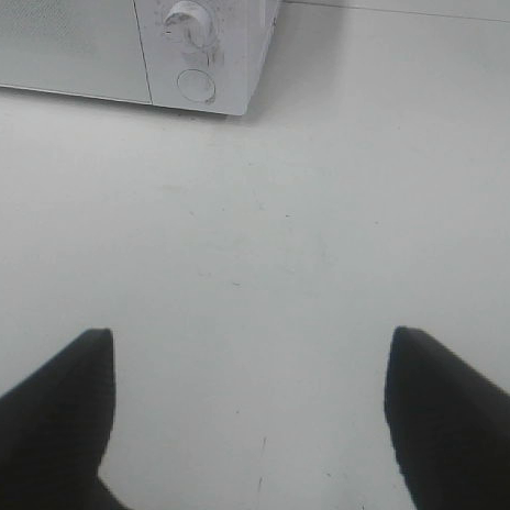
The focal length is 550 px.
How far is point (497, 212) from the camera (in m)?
0.46
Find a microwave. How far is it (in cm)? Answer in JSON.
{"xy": [180, 45], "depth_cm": 45.1}
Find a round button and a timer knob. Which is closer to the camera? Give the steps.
Round button: at (196, 84), depth ≈ 50.0 cm
Timer knob: at (188, 23), depth ≈ 43.4 cm
Compare the depths: 43.4 < 50.0
Answer: timer knob
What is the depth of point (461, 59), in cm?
60.7
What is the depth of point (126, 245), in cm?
44.2
